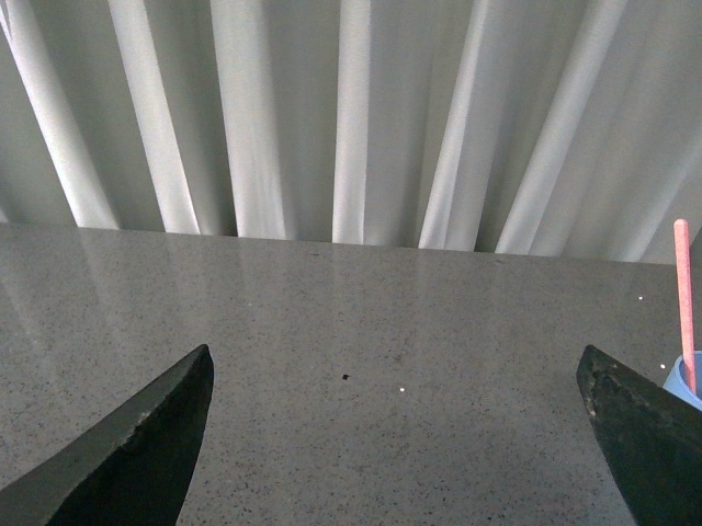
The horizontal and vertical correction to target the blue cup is 9.5 inches to the right and 6.7 inches down.
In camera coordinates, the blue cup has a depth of 13.1 inches.
